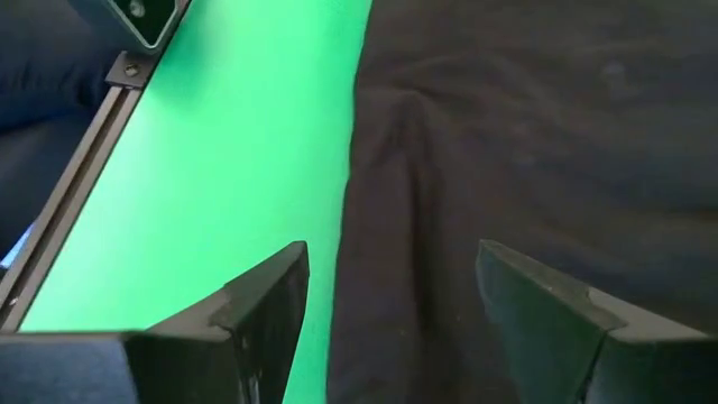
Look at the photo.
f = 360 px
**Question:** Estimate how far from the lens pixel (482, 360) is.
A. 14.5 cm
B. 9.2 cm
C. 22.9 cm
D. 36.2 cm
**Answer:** A

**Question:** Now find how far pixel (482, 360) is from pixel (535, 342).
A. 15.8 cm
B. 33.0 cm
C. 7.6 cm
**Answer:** C

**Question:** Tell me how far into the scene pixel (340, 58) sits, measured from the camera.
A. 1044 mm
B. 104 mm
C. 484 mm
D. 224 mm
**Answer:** D

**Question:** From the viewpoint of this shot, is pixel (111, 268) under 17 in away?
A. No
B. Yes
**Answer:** B

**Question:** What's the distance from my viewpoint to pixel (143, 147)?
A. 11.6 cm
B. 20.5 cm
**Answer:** B

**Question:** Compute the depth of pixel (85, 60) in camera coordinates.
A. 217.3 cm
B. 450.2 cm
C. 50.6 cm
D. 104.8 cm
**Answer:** C

